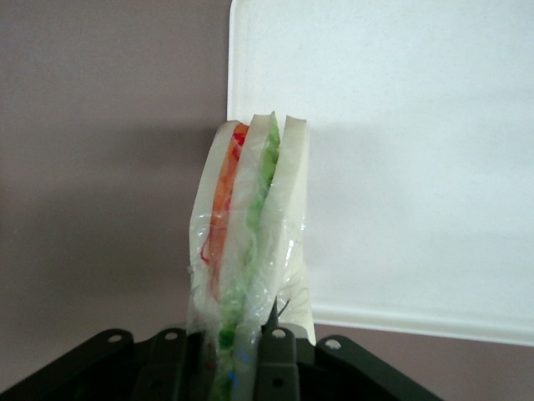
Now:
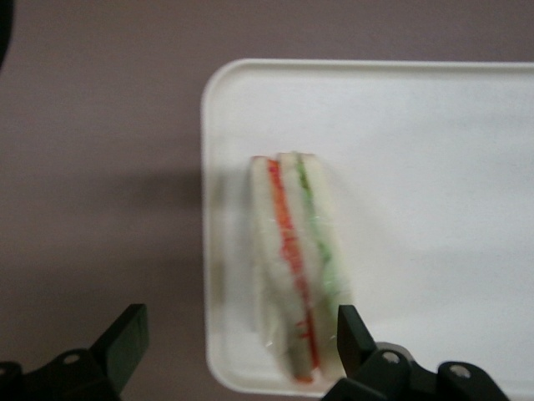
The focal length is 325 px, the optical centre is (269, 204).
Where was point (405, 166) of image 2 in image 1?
[442, 96]
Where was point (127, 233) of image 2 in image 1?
[148, 156]
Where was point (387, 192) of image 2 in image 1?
[420, 123]
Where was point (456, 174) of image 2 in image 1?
[496, 106]
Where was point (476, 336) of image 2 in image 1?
[490, 274]
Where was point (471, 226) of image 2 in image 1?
[502, 164]
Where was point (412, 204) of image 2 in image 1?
[444, 137]
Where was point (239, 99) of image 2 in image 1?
[272, 12]
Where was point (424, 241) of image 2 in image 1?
[452, 177]
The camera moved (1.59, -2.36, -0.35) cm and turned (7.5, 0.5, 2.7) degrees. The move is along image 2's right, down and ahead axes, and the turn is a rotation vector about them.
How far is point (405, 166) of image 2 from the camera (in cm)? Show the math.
Match in image 1: (442, 96)
Lens distortion: small
Corrected for the turn = (442, 96) rotated by (-7.5, -0.5, -2.7) degrees = (428, 134)
Parallax in y = 134 - 166 = -32 px
Pixels from centre = 134 - 204 = -70 px
Depth = (focal length * move down - pixels from centre * move ahead) / parallax = (325 * (-2.36) - (-70) * (-0.35)) / (-32) = (-767 - 24.5) / (-32) = -791.5 / (-32) = 24.7 cm
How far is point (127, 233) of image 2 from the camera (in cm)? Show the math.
Match in image 1: (148, 156)
Lens distortion: small
Corrected for the turn = (148, 156) rotated by (-7.5, -0.5, -2.7) degrees = (145, 205)
Parallax in y = 205 - 233 = -28 px
Pixels from centre = 205 - 204 = 1 px
Depth = (focal length * move down - pixels from centre * move ahead) / parallax = (325 * (-2.36) - 1 * (-0.35)) / (-28) = (-767 - (-0.35)) / (-28) = -766.65 / (-28) = 27.4 cm
